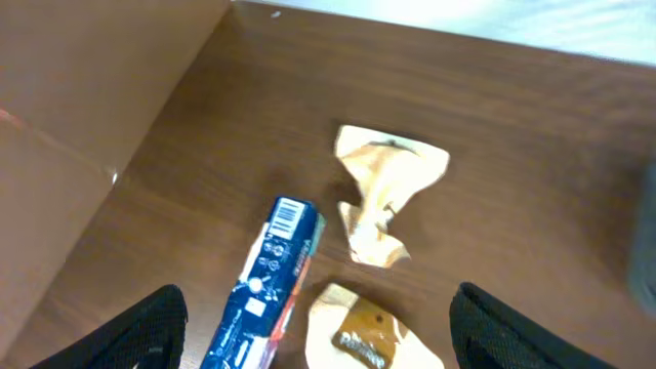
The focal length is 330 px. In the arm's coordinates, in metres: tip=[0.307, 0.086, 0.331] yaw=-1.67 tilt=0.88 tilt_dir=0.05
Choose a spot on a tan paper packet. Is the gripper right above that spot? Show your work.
Tan paper packet: pixel (359, 338)
Spot straight below the gripper: (375, 323)
Error right in the image ~ -0.019 m
Error up in the image ~ -0.016 m
Image right, in the arm's axes = (cos(yaw), sin(yaw)) = (cos(-1.67), sin(-1.67)) = (-0.099, -0.995)
Image up, in the arm's axes = (-sin(yaw), cos(yaw)) = (0.995, -0.099)
Move = error right * image right + error up * image up = -0.019 * (-0.099, -0.995) + (-0.016) * (0.995, -0.099) = (-0.014, 0.020) m
Goal = tip + move = (0.307, 0.086) + (-0.014, 0.020) = (0.293, 0.106) m
Distance to move = sqrt((-0.014)**2 + 0.020**2) = 0.024 m
Lined up (within 0.02 m)? 0.024 >= 0.02, so no
